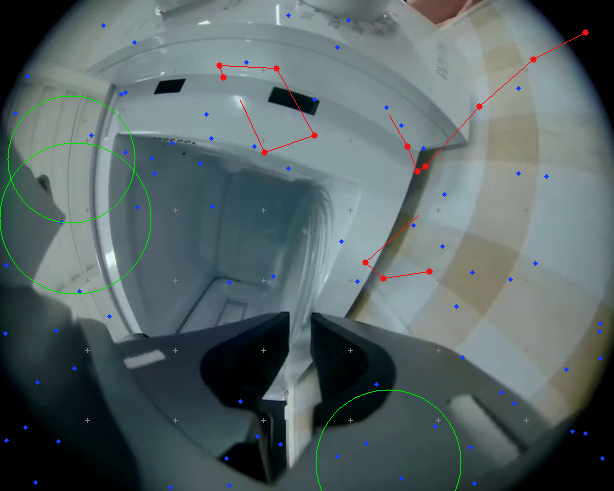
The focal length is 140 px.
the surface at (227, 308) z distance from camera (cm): 31
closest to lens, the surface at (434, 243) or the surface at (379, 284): surface at (434, 243)
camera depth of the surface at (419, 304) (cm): 7
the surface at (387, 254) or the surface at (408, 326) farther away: surface at (387, 254)
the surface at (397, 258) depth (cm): 10
